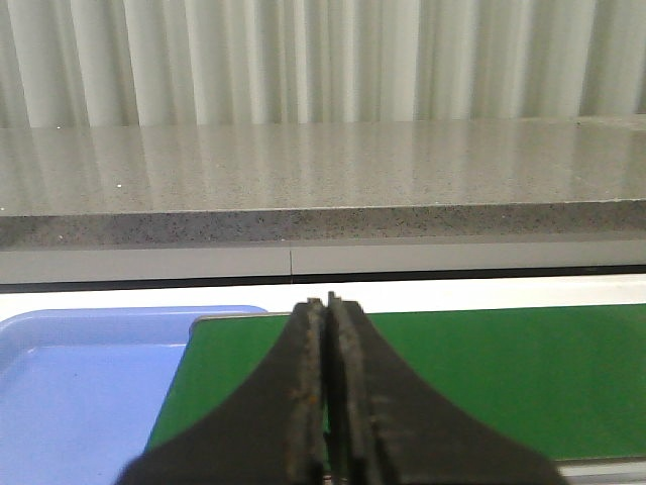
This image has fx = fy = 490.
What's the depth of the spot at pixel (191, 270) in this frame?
58.6 cm.
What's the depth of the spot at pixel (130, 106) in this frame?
112.0 cm.
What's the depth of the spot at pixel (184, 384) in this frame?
32.3 cm.
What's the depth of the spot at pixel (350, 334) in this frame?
9.8 cm.
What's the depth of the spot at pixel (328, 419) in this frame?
10.5 cm.
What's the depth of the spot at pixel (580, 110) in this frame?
105.5 cm.
